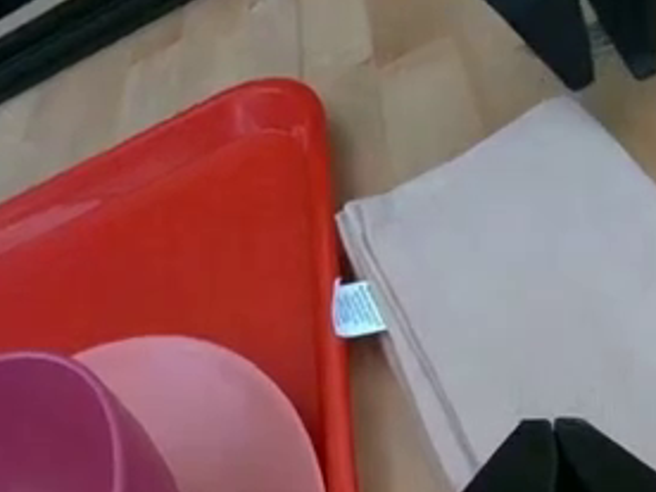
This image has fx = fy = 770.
> What distance separates the surface at [158, 236] from the camera? A rough figure will do.
~44 cm.
> Who's closer to the camera, the surface at [445, 124] or the surface at [471, 467]?
The surface at [471, 467].
> The surface at [616, 136] or the surface at [554, 395]: which one is nearer the camera?
The surface at [554, 395].
